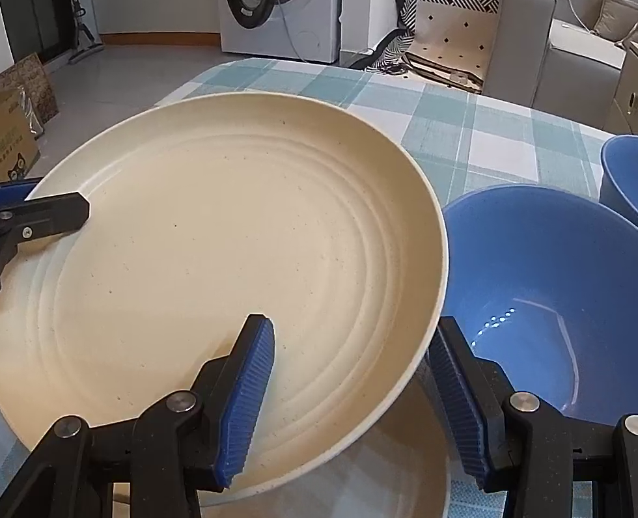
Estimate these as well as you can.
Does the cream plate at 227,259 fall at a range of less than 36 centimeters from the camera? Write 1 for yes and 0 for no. 1
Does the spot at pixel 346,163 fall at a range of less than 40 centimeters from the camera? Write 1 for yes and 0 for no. 1
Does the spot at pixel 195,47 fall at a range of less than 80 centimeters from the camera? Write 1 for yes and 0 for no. 0
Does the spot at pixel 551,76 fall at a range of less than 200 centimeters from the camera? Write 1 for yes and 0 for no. 1
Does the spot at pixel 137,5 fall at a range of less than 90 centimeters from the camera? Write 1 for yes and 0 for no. 0
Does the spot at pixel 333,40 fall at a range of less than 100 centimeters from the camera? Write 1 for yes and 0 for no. 0
